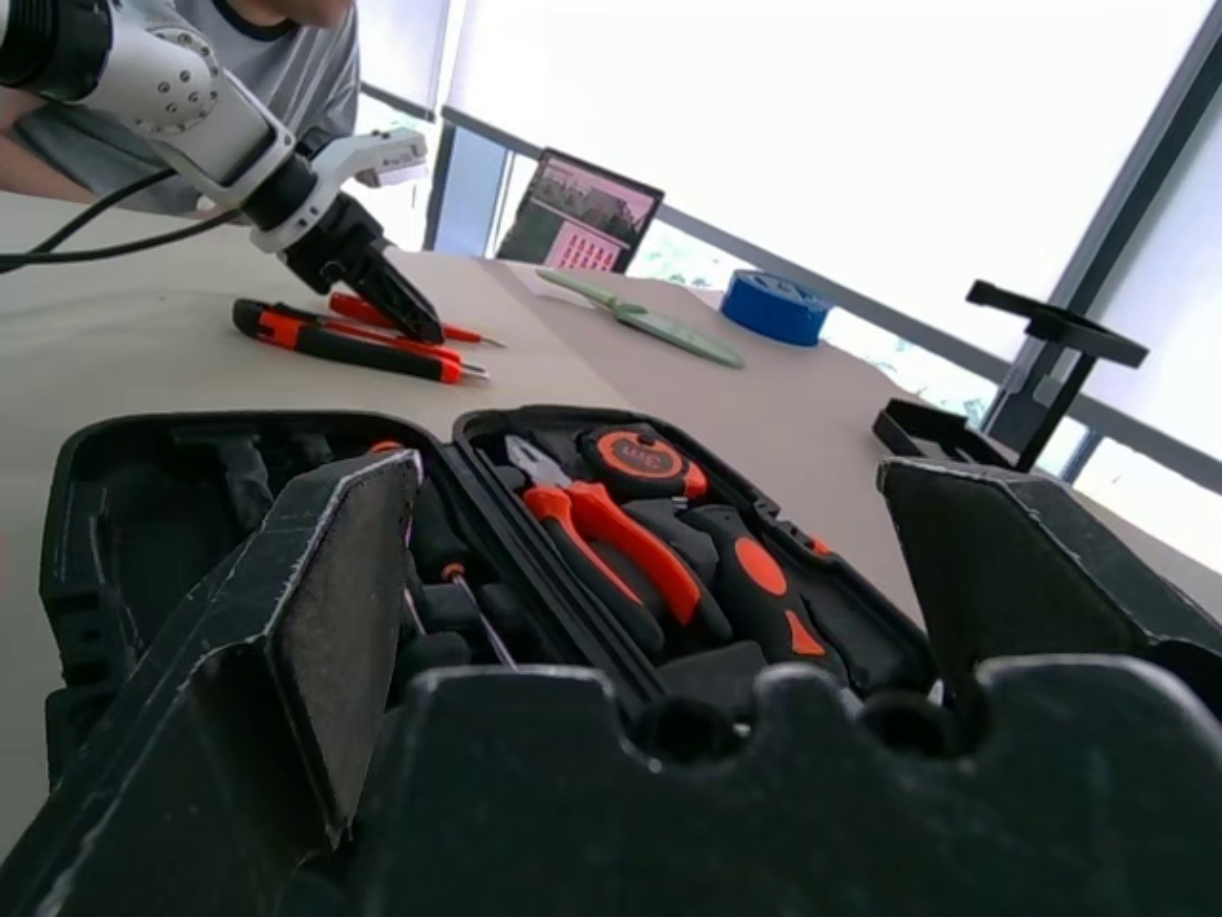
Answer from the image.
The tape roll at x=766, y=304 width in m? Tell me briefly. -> Something like 0.109 metres.
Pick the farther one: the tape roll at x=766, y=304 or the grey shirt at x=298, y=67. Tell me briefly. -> The grey shirt, it's more distant.
